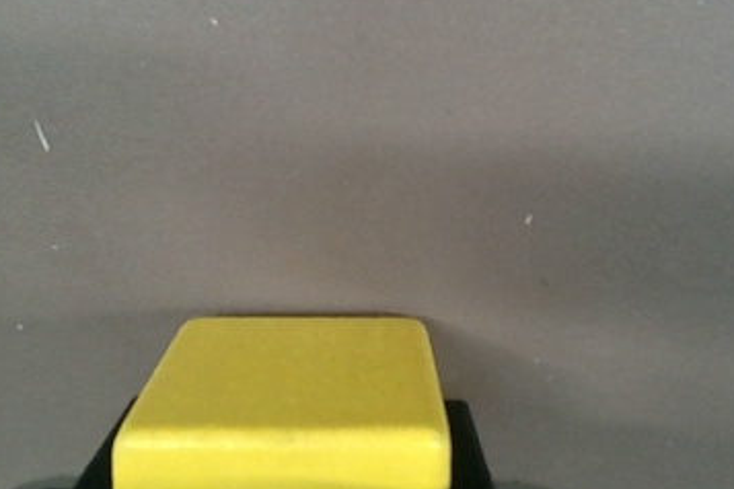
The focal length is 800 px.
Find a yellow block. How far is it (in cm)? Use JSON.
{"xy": [284, 450], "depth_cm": 11.6}
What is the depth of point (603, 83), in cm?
15.6
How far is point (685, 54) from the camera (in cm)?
15.4
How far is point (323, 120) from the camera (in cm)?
16.1
